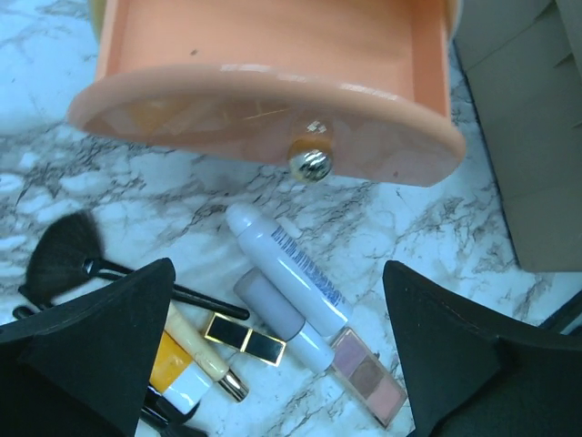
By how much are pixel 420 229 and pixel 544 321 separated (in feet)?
0.805

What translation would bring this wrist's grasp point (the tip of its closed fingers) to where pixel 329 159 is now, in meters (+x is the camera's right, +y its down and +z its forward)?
(0.024, -0.049, 0.020)

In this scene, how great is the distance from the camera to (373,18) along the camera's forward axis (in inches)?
9.41

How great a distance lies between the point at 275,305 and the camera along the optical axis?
1.093 feet

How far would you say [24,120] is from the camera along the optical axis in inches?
12.16

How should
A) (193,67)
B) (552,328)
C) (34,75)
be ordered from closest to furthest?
(193,67), (34,75), (552,328)

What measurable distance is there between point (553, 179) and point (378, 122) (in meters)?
0.407

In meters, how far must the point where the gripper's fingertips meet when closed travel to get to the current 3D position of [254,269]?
0.196

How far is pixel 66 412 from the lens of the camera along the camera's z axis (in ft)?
0.261

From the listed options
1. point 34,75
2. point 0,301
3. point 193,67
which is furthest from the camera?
point 34,75

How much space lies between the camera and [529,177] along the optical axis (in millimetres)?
463

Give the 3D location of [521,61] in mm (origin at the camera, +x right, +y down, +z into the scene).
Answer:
(291, -206, 450)

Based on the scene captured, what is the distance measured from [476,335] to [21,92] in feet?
1.290

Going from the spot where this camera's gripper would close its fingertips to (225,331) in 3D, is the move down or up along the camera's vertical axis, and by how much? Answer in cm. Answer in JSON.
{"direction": "down", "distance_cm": 7.8}

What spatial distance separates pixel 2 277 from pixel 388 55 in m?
0.339

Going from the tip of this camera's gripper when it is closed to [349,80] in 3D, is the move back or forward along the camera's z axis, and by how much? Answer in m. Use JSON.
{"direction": "forward", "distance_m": 0.075}

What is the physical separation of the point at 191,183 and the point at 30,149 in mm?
138

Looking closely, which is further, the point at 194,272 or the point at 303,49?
the point at 194,272

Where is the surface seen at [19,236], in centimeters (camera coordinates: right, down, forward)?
(-22.7, 1.1, 29.2)

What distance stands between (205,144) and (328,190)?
0.254m

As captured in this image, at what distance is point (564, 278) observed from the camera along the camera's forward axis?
0.540 m

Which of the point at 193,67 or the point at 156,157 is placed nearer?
the point at 193,67

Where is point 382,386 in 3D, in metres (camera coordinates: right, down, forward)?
(0.095, 0.176, 0.383)

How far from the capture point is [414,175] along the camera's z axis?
21.2 centimetres

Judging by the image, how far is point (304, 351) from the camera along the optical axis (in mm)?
339

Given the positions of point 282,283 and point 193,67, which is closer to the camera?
point 193,67

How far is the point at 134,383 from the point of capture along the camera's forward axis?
11.2 cm
